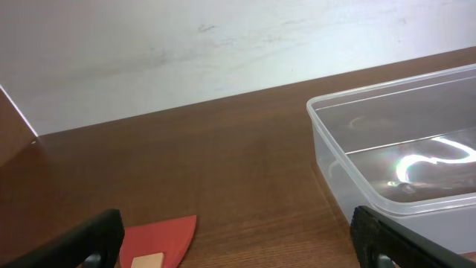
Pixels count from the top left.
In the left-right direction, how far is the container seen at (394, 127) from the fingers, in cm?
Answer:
Right 21.9 centimeters.
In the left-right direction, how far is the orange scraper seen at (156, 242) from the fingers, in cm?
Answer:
Left 9.6 centimeters.
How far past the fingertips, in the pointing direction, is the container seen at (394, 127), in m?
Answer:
0.237 meters.
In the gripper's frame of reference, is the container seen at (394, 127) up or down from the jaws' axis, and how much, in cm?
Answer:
Down 6.7 centimeters.
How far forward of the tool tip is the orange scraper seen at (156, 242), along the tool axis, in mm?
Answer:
126 millimeters.
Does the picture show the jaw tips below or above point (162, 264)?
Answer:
Above.
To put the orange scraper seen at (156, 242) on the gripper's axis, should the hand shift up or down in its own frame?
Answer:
Down.
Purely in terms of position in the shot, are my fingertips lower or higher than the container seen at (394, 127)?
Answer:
Lower.
